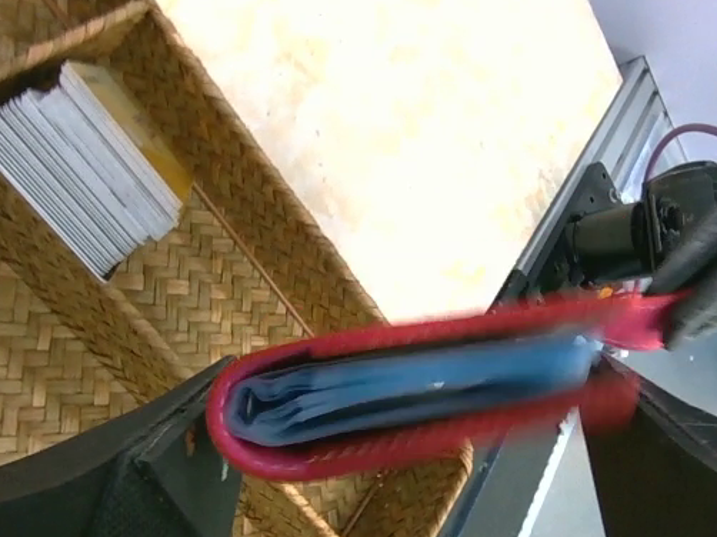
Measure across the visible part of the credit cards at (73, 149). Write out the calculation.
Actual size: about 5.6 cm
Edges: (28, 89), (144, 242)
Size in the image = sqrt((144 - 28)^2 + (242 - 89)^2) = 192 px
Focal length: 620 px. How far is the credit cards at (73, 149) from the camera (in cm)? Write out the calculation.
Depth = focal length * actual size / size in the image = 620 * 5.6 / 192 = 18.1 cm
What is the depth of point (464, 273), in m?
0.43
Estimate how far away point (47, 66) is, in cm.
20.0
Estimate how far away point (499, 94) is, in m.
0.49
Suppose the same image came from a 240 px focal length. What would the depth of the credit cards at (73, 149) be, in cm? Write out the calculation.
Depth = focal length * actual size / size in the image = 240 * 5.6 / 192 = 7.0 cm
